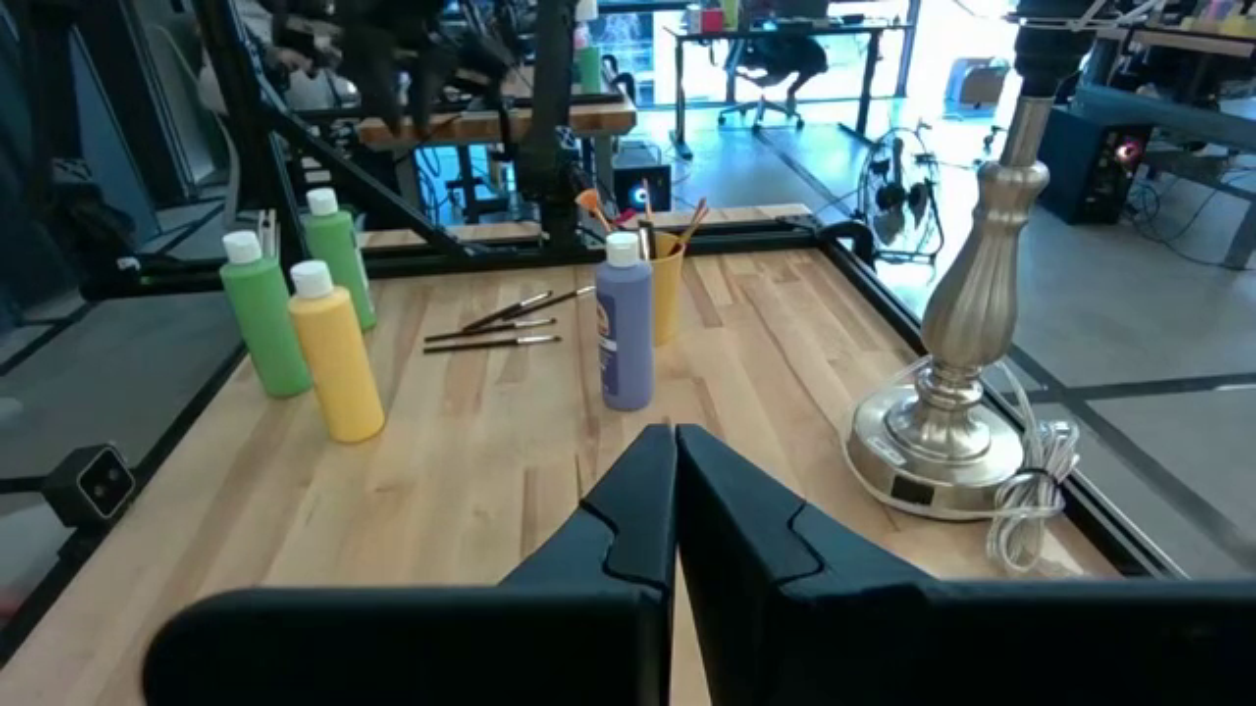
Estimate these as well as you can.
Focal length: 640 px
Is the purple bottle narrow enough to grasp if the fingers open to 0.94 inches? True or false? False.
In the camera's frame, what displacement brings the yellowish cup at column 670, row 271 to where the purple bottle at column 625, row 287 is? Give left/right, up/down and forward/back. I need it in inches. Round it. left: 2, down: 1 and back: 5
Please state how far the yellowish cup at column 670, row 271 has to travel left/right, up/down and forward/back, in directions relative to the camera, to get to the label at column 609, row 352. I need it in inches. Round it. left: 2, down: 3 and back: 3
